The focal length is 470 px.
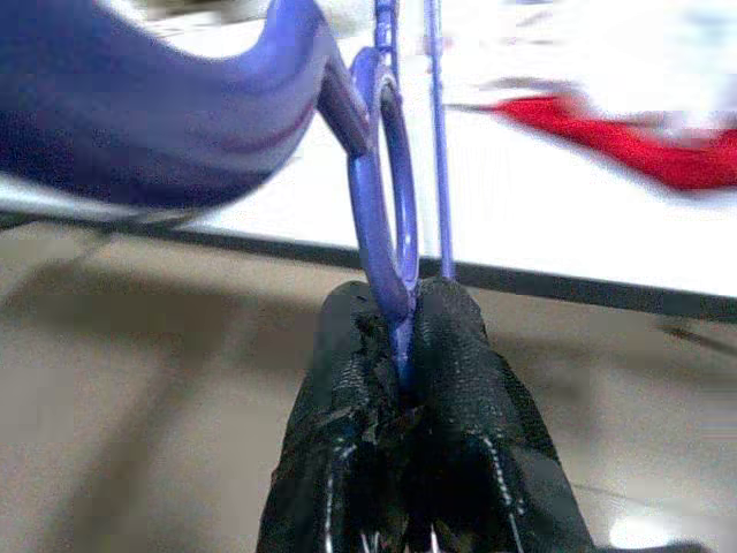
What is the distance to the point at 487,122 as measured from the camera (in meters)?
0.294

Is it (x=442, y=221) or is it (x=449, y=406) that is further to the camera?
(x=442, y=221)

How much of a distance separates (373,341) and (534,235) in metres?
0.174

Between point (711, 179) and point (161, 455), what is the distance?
0.945 m

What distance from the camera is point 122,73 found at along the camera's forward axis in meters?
0.038

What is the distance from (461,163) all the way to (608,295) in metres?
0.106

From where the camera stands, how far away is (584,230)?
0.740ft

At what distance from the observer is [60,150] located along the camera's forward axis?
1.46 inches

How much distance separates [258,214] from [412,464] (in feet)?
0.635

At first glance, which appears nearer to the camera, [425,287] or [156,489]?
[425,287]

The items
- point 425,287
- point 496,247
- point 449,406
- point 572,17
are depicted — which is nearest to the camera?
point 449,406

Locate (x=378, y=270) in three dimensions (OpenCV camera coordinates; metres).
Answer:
(0.001, 0.000, 0.068)

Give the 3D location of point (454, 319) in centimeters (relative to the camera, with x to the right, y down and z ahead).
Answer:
(1.4, 0.8, 7.3)

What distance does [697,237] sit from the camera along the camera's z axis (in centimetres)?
22.2

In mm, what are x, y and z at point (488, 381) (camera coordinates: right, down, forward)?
(16, 15, 61)

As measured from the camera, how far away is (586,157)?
0.268 metres

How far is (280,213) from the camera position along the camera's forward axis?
236mm

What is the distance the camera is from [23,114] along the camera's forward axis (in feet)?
0.113

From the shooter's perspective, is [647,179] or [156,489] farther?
[156,489]

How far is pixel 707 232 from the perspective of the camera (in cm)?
22.4

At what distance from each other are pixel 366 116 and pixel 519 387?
0.042 metres

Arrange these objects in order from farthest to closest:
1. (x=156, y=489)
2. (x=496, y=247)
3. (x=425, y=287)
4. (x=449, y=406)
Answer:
(x=156, y=489)
(x=496, y=247)
(x=425, y=287)
(x=449, y=406)

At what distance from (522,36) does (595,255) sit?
21.0 cm
